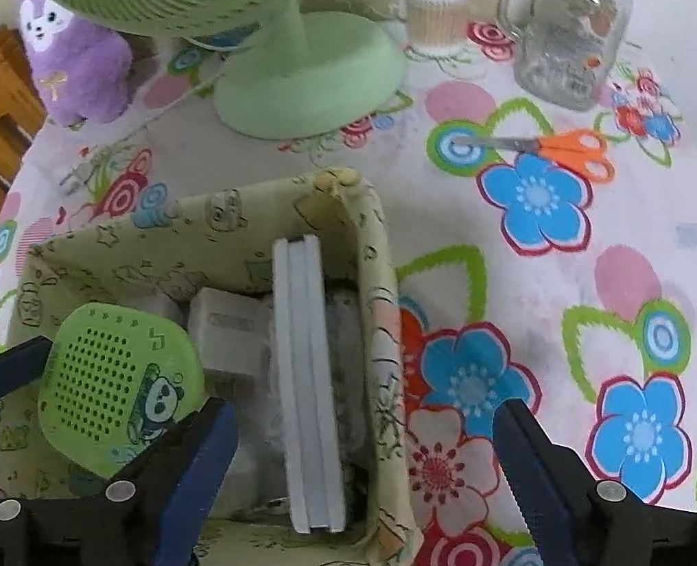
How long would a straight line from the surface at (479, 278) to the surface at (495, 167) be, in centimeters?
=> 9.0 cm.
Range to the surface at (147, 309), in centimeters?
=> 22.7 cm.
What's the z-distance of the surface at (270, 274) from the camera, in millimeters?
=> 221 mm.
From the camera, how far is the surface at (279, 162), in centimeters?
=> 30.8 cm.
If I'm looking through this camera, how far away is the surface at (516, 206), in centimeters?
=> 26.6 cm.
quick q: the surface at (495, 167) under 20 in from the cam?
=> Yep.
